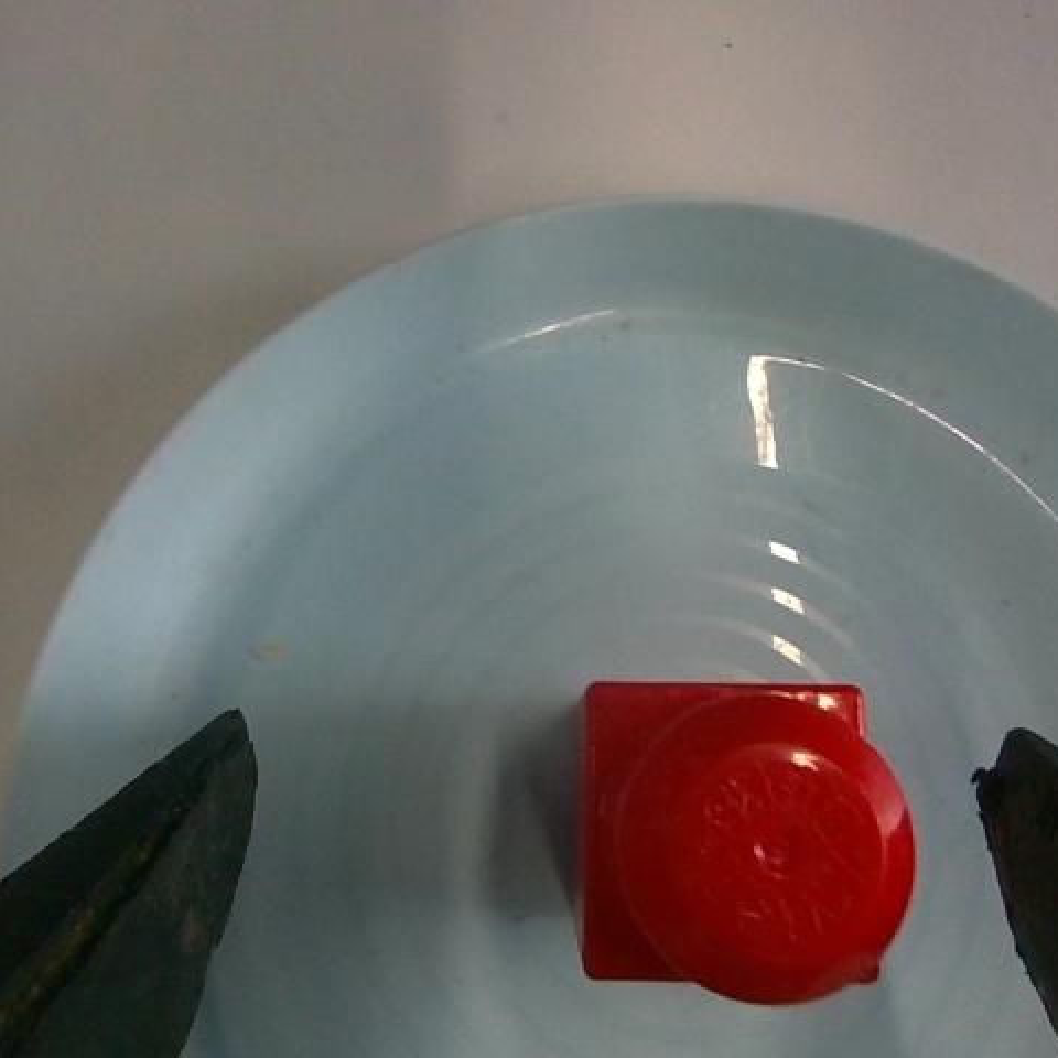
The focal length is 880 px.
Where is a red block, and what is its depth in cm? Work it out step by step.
Position in the image: (746, 849)
Endpoints: (748, 684), (748, 1001)
Apparent span = 1001 - 684 = 317 px
Real span ≈ 2.7 cm
Depth = focal length * real span / apparent span = 880 * 2.7 / 317 = 7.5 cm
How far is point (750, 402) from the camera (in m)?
0.145
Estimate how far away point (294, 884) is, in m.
0.129
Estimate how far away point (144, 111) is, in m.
0.169
